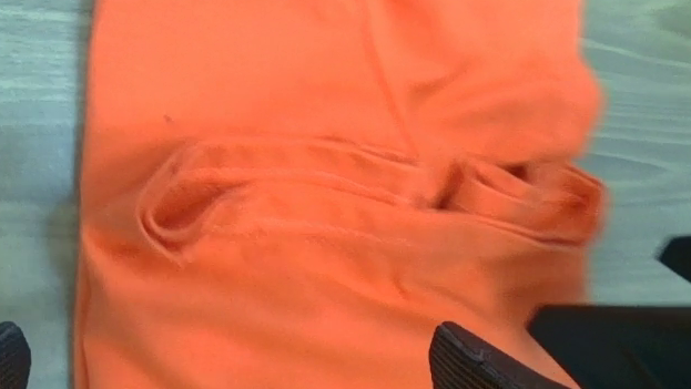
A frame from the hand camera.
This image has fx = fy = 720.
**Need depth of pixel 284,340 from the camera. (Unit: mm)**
The depth is 241 millimetres.

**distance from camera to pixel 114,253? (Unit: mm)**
Its depth is about 215 millimetres.

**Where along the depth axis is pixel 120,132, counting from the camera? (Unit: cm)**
22.3 centimetres.

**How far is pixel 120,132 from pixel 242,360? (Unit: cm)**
About 8.4 centimetres, straight-line.

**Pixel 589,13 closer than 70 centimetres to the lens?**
yes

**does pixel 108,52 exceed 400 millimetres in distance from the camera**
no

